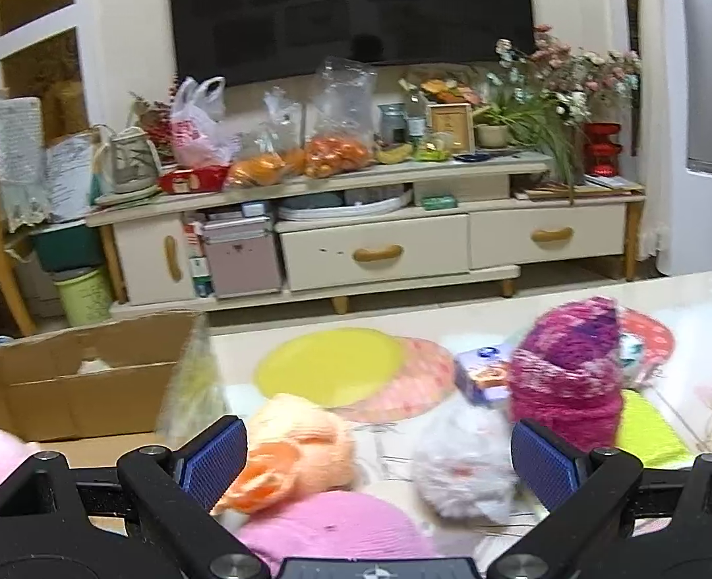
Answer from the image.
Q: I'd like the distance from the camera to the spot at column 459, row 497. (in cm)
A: 25.0
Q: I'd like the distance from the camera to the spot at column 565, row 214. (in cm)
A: 123.9
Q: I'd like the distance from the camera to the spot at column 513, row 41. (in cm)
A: 128.9
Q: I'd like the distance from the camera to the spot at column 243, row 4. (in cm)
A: 138.4
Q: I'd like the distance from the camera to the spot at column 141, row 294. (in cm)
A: 145.5
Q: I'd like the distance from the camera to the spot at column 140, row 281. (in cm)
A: 144.0
